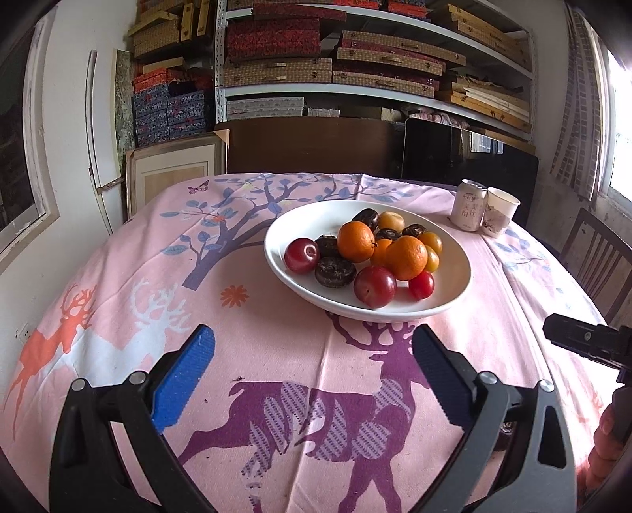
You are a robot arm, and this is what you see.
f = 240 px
<question>Compute the depth of the surface at [486, 171] in camera coordinates.
A: 99.6 cm B: 205.5 cm</question>
<answer>A</answer>
<question>Of the surface at [205, 308] and the surface at [243, 171], which is a longer way from the camera?
A: the surface at [205, 308] B: the surface at [243, 171]</question>
<answer>B</answer>
<question>how far away is the surface at [452, 344] from the camera in this shot
A: 2.9 cm B: 19.7 cm C: 5.5 cm D: 10.4 cm</question>
<answer>B</answer>
<question>How far off is the surface at [455, 392] from whoever took this picture?
A: 6.6 cm B: 3.2 cm C: 13.4 cm</question>
<answer>A</answer>
<question>What's the spatial distance between the surface at [205, 308] and the surface at [452, 344]?
A: 16.2 cm B: 38.7 cm C: 25.0 cm</question>
<answer>C</answer>
